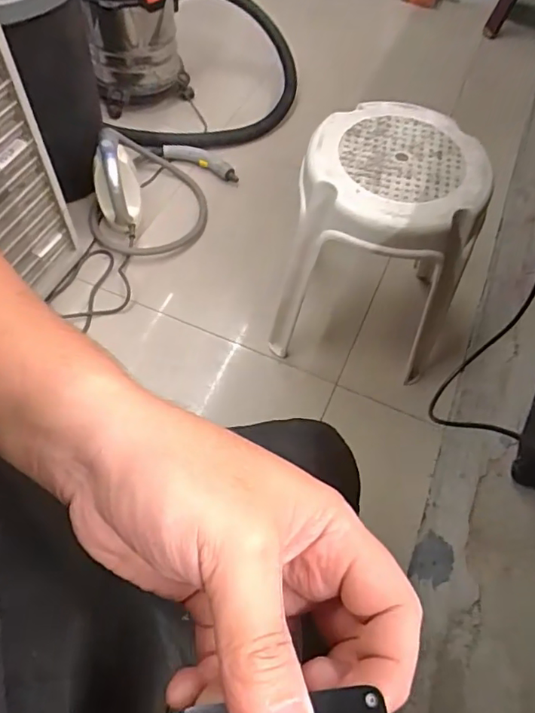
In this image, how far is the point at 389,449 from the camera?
109.9cm

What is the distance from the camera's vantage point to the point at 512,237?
1382mm

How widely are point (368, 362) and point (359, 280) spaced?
0.695 ft

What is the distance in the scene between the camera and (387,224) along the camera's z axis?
82.4cm

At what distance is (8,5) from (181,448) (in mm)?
1113

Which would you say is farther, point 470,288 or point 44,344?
point 470,288

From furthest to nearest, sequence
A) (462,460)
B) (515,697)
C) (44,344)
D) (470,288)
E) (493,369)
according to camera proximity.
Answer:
(470,288), (493,369), (462,460), (515,697), (44,344)

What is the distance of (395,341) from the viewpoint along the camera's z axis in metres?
1.212

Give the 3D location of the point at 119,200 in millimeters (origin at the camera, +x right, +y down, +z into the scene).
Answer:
(-355, -375, 1274)

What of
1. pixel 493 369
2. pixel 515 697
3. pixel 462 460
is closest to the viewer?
pixel 515 697

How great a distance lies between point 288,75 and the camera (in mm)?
1725

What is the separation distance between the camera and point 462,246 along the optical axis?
0.862 m

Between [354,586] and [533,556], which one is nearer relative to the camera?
[354,586]

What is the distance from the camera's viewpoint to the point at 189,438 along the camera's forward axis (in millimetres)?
201

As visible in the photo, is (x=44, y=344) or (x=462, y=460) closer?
(x=44, y=344)

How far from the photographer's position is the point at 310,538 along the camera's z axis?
0.205 metres

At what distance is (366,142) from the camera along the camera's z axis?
2.938ft

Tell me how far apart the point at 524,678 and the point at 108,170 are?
1.283 meters

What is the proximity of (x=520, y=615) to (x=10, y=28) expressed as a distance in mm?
1404

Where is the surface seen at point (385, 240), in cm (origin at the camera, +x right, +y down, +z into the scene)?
(18.8, -18.5, 84.7)

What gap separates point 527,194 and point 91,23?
126.6 centimetres

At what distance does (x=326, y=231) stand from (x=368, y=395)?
43.1 centimetres

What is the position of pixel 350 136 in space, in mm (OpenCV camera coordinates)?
(140, -375, 904)
